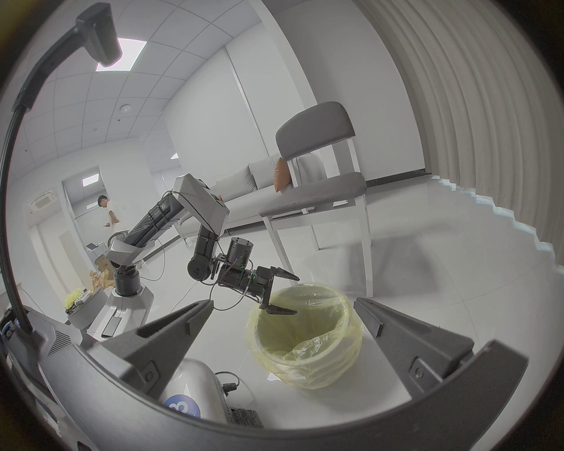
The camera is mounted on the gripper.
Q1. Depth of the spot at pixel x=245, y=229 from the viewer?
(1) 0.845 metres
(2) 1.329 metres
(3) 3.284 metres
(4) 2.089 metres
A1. 4

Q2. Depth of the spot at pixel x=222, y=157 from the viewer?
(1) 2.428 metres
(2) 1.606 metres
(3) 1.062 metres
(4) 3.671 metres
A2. 1

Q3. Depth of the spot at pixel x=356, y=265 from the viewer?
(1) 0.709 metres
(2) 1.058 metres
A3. 1

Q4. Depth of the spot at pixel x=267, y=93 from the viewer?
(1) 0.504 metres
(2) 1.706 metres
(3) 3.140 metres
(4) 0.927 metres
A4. 2

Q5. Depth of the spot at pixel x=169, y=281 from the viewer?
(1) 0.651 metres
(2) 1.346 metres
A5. 2

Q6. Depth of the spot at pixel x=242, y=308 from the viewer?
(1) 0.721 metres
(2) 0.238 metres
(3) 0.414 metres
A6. 1

